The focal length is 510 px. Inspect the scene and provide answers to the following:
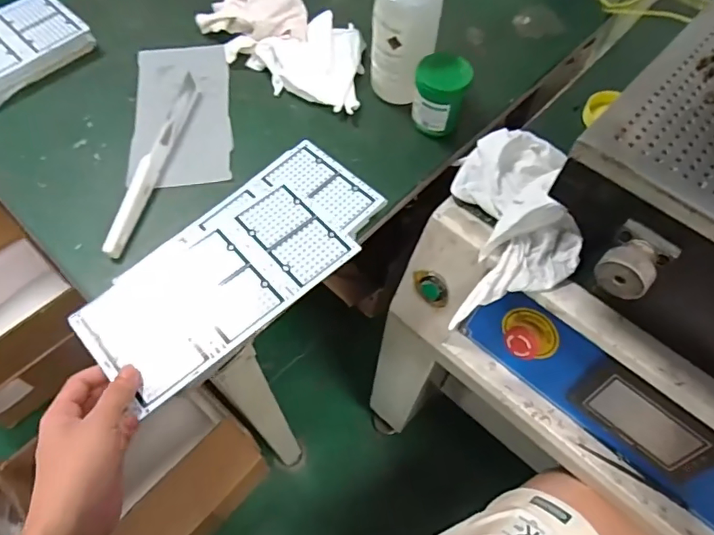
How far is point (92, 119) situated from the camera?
616 mm

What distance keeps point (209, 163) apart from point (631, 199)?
1.426 feet

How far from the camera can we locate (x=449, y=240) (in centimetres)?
54.7

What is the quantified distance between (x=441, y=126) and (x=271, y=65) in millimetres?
230

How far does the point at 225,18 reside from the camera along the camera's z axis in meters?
0.671

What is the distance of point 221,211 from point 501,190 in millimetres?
289

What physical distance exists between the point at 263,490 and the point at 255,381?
1.930ft

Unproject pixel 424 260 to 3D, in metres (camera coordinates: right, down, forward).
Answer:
(0.078, -0.008, 0.583)

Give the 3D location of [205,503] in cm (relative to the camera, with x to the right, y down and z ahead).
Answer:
(-26.1, 40.6, 87.2)

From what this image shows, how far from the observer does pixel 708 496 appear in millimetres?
520

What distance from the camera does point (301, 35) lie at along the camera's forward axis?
2.164 ft

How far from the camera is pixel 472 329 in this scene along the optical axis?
63.0cm

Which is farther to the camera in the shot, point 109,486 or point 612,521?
point 612,521

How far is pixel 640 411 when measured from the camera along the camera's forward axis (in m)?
0.521

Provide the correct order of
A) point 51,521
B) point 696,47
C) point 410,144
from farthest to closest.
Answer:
point 410,144, point 696,47, point 51,521

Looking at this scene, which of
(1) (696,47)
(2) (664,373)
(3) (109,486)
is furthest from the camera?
(2) (664,373)

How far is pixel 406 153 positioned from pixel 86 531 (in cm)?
47.3

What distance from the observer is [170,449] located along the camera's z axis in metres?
0.985

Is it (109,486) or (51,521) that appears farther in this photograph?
(109,486)

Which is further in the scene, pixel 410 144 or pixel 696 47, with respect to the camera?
pixel 410 144

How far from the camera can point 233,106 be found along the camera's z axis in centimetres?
62.9

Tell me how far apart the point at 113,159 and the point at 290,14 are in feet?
0.955

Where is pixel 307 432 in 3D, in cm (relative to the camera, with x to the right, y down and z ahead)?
(-10.7, 36.2, 111.2)
